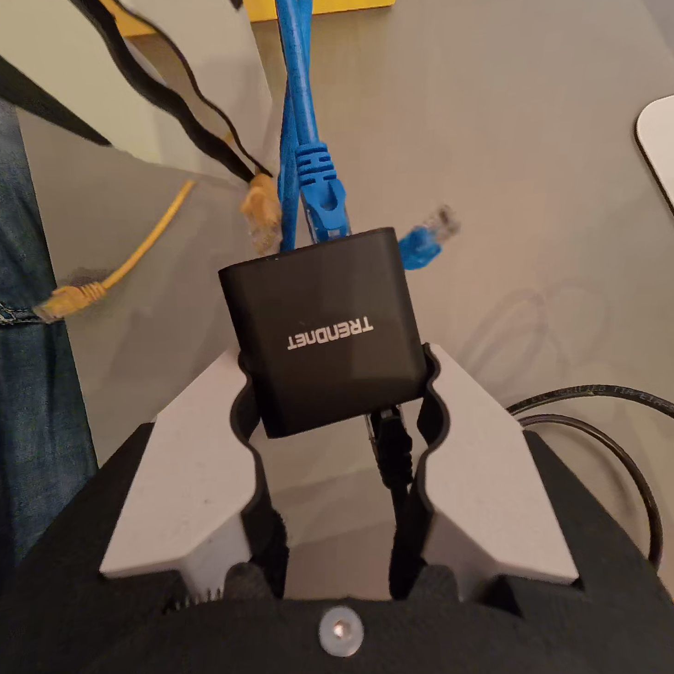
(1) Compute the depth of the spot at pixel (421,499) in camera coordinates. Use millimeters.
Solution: 69
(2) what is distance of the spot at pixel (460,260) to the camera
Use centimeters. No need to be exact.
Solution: 28
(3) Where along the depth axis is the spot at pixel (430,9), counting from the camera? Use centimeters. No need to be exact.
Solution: 34
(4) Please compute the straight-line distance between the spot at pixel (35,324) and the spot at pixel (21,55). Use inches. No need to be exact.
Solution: 9
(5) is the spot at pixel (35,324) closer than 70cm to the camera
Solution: yes
